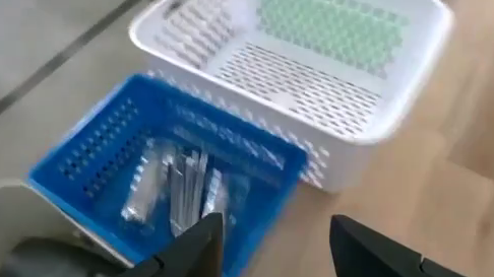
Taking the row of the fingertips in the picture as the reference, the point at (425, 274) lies below it.
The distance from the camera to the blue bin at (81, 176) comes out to 242 millimetres.
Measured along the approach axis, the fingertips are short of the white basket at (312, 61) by 247 millimetres.
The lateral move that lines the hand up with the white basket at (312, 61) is 51 millimetres to the right.
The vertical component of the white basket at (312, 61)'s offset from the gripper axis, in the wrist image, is 52 millimetres up.
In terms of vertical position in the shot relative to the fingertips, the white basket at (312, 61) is further up.
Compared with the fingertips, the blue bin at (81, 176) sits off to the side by 135 millimetres to the left.
